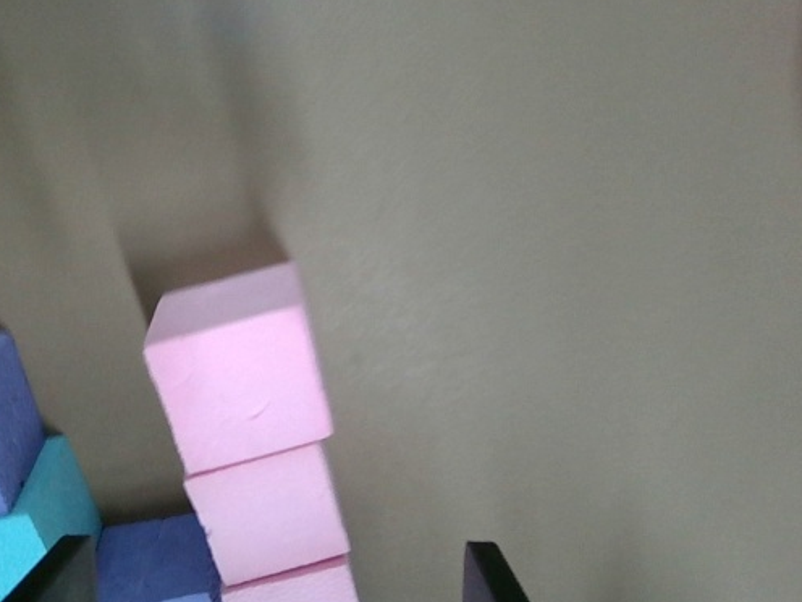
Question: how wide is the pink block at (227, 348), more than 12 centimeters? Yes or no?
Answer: no

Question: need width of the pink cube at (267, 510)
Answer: Maybe 5.6 centimeters.

